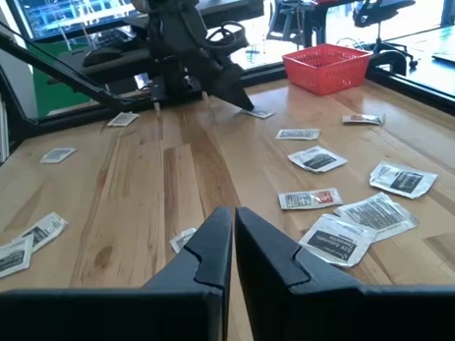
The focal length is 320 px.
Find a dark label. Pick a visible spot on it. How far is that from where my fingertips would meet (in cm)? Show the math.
Where the fingertips would meet: at (237, 219), depth ≈ 10.9 cm
Dark label: at (327, 242), depth ≈ 28.3 cm
Ahead = object depth − fingertip depth = 28.3 − 10.9 = 17.4 cm
Right of the fingertips ≈ 9.7 cm
Down from the fingertips ≈ 5.0 cm
Straight-line distance = √(ahead² + right² + down²) = √(17.4² + 9.7² + 5.0²) = 20.5 cm
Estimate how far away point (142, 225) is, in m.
0.360
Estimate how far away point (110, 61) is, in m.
0.918
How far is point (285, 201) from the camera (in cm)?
34.6
